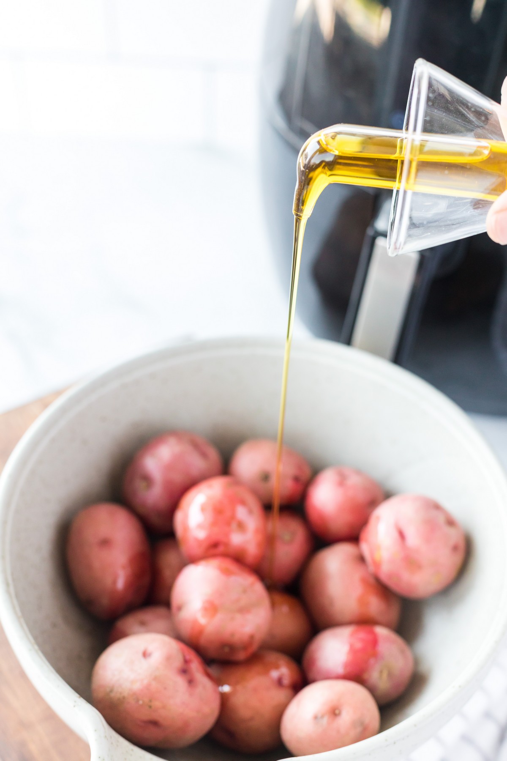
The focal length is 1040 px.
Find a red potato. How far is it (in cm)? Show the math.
Pixel: (155, 692)
Opposite edges: (97, 661), (214, 721)
Apparent span = sqrt((214 - 97)^2 + (721 - 661)^2) = 131 px
True span: about 5.3 cm
Depth = focal length * true span / apparent span = 1040 * 5.3 / 131 = 42.1 cm
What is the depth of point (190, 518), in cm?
48.0
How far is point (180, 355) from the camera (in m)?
0.513
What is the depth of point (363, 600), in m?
0.473
